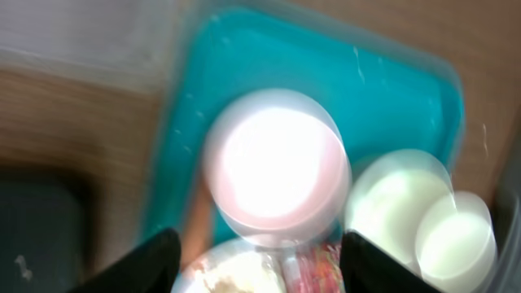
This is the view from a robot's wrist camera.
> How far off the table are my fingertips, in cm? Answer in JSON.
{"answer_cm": 17.2}
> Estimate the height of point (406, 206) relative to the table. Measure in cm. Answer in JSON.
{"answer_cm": 6.5}
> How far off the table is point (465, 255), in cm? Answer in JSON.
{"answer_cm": 8.8}
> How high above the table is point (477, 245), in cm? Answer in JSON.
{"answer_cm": 8.7}
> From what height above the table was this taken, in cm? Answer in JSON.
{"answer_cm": 26.0}
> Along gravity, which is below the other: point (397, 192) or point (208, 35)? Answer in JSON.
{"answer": "point (208, 35)"}
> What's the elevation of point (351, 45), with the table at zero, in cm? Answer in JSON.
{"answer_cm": 0.0}
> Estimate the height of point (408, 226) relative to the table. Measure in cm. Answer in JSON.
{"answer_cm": 7.5}
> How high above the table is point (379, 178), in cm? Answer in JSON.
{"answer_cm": 4.6}
